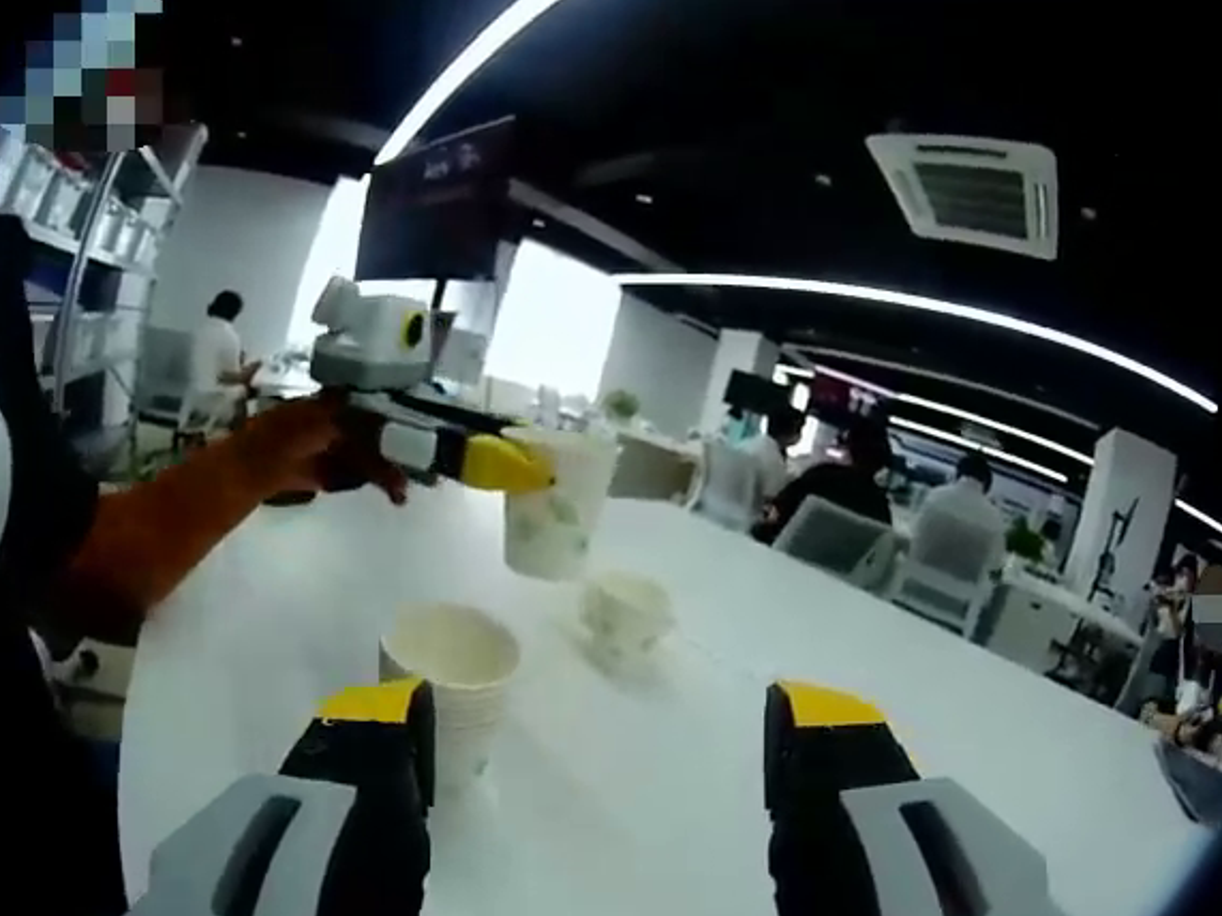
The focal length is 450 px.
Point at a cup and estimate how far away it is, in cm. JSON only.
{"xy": [551, 525], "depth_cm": 26.3}
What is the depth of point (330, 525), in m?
0.55
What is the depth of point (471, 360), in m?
5.07
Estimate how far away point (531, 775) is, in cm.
26.3
